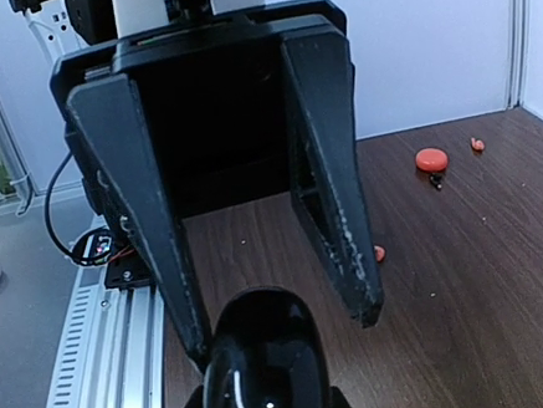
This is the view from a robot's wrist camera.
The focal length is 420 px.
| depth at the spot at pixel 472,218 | 50.8 centimetres |
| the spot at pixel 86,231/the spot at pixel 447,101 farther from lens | the spot at pixel 447,101 |
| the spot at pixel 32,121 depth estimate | 66.0 centimetres |
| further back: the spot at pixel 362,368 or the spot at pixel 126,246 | the spot at pixel 126,246 |
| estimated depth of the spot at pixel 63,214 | 66.7 centimetres |
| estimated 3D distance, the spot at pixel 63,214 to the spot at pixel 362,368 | 54.9 centimetres |
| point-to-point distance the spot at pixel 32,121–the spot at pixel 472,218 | 72.4 centimetres |
